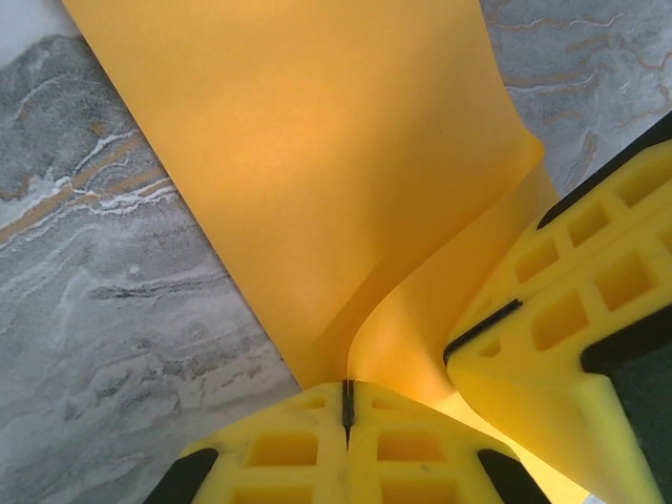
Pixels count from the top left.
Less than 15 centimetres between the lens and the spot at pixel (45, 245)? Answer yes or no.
Yes
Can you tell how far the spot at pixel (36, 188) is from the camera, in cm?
Estimated at 7.6 centimetres.
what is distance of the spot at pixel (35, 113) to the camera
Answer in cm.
I'd say 7.7 centimetres.
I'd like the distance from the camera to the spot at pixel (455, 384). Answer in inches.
The camera is 3.6 inches from the spot at pixel (455, 384).
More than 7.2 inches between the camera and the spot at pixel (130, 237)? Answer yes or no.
No
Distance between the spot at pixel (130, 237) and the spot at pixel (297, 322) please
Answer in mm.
About 39 millimetres apart.
